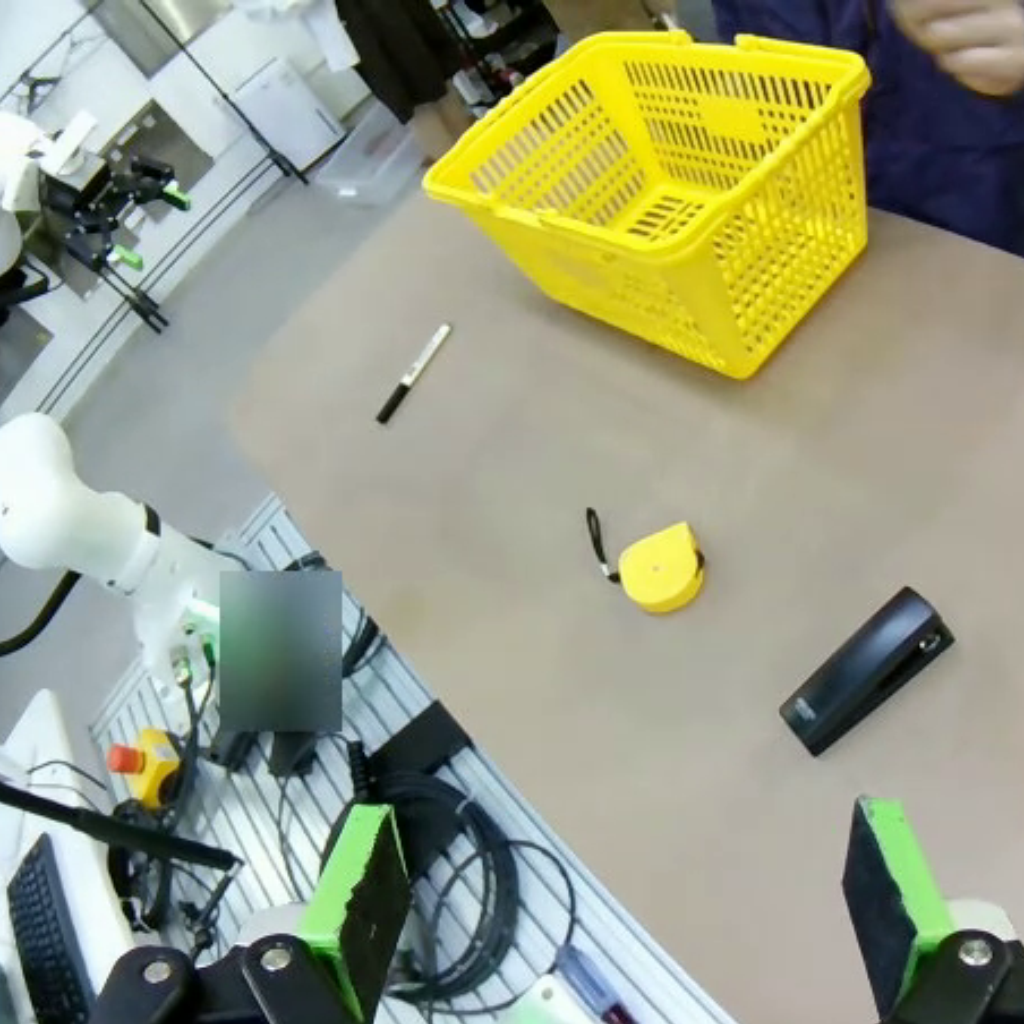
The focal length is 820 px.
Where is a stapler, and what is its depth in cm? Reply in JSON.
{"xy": [902, 635], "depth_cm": 46.8}
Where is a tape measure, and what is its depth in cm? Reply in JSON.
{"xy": [662, 567], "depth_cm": 59.3}
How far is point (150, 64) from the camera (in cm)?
298.5
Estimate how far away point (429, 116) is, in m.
2.173
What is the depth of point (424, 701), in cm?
84.5
